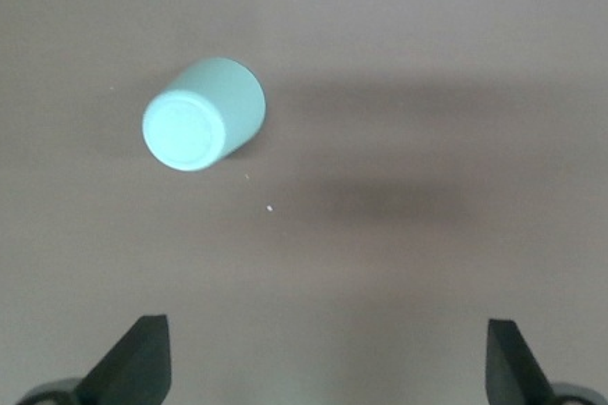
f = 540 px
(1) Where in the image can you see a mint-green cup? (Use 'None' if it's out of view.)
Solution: (203,113)
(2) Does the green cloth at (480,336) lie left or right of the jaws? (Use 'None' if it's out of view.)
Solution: None
